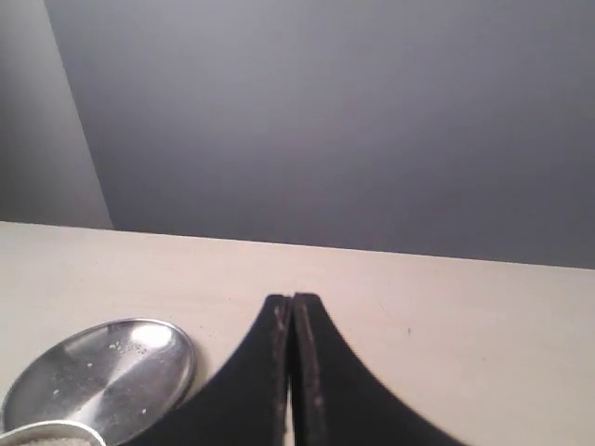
Taking depth into account, the spot at x=59, y=63 and the spot at x=204, y=366 are 77.3 cm apart.
The distance from the camera to the spot at x=22, y=203 exceeds that to the spot at x=311, y=118 by 31.8 cm.
The spot at x=589, y=21 is at a depth of 69.1 cm.
